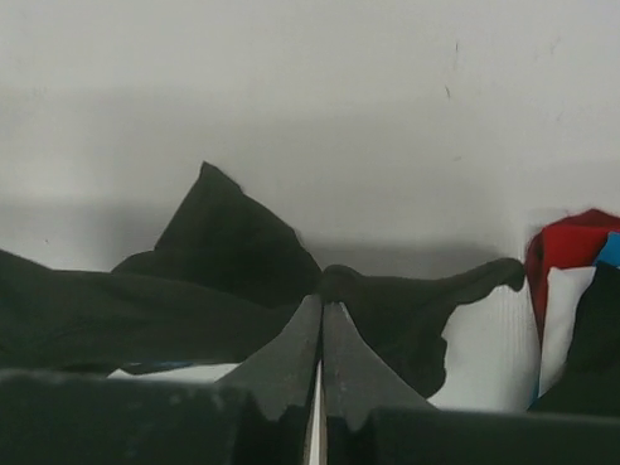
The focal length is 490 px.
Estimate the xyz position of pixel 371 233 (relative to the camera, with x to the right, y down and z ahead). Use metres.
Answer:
(0.063, 0.001, 0.507)

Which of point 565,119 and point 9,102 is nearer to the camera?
point 565,119

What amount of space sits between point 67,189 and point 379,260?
0.414 metres

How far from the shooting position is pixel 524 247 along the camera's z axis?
0.462 metres

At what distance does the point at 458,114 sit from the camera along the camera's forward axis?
48.4cm

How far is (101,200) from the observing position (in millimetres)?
616

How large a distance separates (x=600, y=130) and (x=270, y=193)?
0.331 m

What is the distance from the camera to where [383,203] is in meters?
0.505

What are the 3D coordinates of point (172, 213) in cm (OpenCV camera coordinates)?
(-16.3, -2.2, 58.2)

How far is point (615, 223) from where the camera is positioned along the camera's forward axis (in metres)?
0.438

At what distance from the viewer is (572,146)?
45.4cm

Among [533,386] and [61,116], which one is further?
[61,116]

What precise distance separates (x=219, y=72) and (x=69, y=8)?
248 mm

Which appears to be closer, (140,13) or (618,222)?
(618,222)

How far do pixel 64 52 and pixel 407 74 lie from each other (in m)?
0.450

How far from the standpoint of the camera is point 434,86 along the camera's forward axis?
492 millimetres

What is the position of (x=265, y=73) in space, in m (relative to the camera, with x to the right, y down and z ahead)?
(-0.050, -0.177, 0.549)

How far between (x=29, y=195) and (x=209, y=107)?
28.8cm

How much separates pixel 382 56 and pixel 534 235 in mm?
236

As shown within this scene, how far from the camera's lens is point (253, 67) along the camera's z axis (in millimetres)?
554

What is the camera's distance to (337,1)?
525 millimetres
